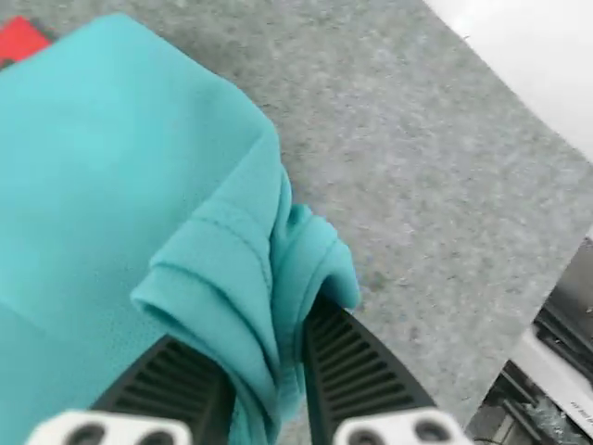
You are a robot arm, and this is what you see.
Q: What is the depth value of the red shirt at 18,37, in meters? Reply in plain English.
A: In camera coordinates, the red shirt at 18,37 has a depth of 0.226m.
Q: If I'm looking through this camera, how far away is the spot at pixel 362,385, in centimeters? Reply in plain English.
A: Along the camera's viewing axis, the spot at pixel 362,385 is 9.0cm out.
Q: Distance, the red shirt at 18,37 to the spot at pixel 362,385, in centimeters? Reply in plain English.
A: Straight-line distance, the red shirt at 18,37 to the spot at pixel 362,385: 25.6cm.
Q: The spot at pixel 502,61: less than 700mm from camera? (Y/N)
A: Y
